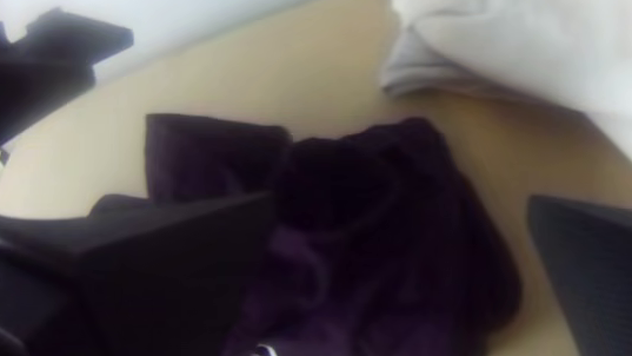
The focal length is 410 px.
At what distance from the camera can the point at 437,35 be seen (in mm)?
254

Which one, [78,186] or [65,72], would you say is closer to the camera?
[65,72]

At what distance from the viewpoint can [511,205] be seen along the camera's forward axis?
8.62 inches

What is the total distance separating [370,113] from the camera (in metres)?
0.307

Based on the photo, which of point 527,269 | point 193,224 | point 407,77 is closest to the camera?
point 193,224

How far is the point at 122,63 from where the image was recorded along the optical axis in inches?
32.85

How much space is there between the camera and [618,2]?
16.8 cm

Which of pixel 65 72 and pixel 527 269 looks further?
pixel 65 72

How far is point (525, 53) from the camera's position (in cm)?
20.8

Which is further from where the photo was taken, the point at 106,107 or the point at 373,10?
the point at 106,107

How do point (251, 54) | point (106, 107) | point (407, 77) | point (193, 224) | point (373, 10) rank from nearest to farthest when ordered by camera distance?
point (193, 224) → point (407, 77) → point (373, 10) → point (251, 54) → point (106, 107)

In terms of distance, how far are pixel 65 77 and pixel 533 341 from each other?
0.330 meters

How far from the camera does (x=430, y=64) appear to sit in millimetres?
274

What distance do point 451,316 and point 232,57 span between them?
0.377 m

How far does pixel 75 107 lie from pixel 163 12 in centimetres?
25.0

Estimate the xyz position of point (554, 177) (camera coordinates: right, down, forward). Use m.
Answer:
(0.141, 0.004, 0.212)

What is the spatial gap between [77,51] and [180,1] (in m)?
0.519

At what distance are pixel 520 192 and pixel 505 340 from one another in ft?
0.293

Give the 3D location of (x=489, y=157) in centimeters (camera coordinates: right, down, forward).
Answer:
(10.9, -1.1, 24.1)

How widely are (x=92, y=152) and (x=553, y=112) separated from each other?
0.543m

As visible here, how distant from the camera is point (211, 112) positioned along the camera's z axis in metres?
0.409

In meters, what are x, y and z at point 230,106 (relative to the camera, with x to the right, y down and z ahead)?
(-0.088, -0.068, 0.397)

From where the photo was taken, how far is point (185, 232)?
74 millimetres
